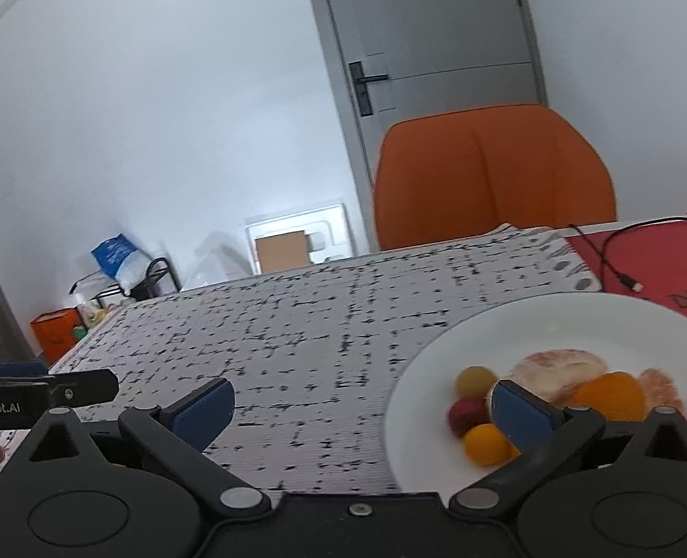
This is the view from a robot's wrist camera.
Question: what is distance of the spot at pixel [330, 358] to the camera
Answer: 33.4 cm

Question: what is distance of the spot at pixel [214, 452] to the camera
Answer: 26.1 cm

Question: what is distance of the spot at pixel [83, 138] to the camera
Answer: 170.9 cm

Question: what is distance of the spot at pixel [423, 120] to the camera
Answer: 74.1 cm

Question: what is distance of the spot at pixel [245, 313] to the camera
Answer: 45.6 cm

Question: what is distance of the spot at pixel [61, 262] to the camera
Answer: 202.0 cm

